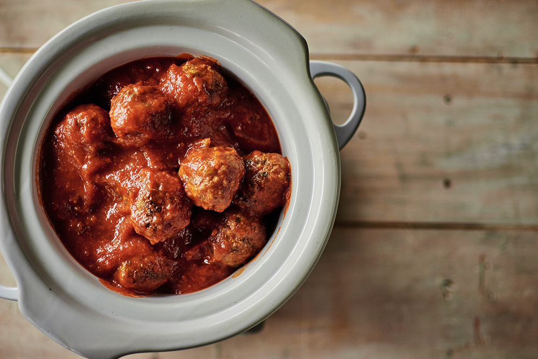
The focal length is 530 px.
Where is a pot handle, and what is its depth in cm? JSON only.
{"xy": [357, 98], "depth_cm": 37.5}
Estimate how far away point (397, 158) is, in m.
0.455
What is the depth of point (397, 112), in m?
0.456
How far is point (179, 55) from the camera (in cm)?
34.2
